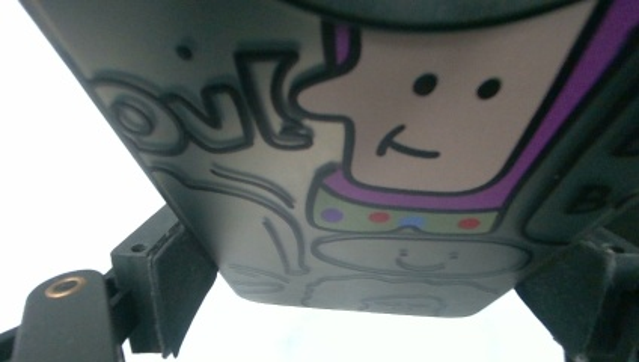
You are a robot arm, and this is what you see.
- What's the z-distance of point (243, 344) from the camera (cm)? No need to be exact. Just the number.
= 14
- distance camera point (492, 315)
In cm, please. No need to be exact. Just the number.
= 14
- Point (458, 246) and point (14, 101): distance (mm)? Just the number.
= 251
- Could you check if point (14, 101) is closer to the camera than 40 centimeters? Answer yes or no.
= Yes
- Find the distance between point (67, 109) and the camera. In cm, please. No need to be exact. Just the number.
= 19
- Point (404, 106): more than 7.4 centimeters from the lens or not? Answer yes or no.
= No
